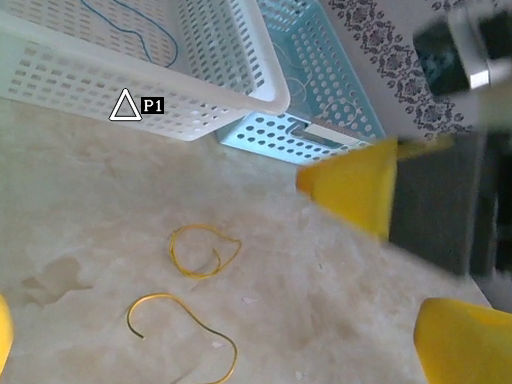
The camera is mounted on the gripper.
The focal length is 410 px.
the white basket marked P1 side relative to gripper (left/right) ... Left.
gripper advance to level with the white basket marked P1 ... 240 mm.
